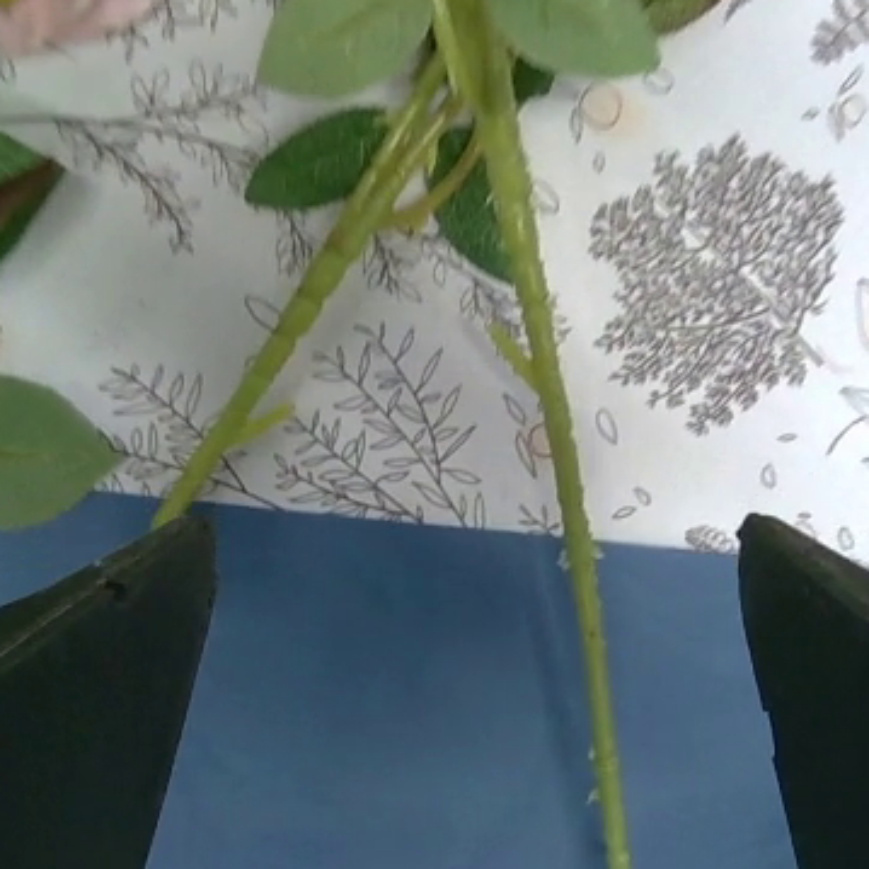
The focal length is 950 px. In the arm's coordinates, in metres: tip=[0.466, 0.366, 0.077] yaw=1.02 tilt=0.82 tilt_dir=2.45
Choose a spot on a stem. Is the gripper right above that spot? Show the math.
Stem: at (490, 95)
Where the gripper would land: (439, 486)
Error right in the image: about 0.006 m
Error up in the image: about 0.076 m
Image right, in the arm's axes = (cos(yaw), sin(yaw)) = (cos(1.02), sin(1.02)) = (0.523, 0.852)
Image up, in the arm's axes = (-sin(yaw), cos(yaw)) = (-0.852, 0.523)
Move = error right * image right + error up * image up = 0.006 * (0.523, 0.852) + 0.076 * (-0.852, 0.523) = (-0.062, 0.045) m
Target = tip + move = (0.466, 0.366) + (-0.062, 0.045) = (0.404, 0.411) m
Length of the move = sqrt((-0.062)^2 + 0.045^2) = 0.077 m
Lined up (within 0.02 m)? 0.077 >= 0.02, so no
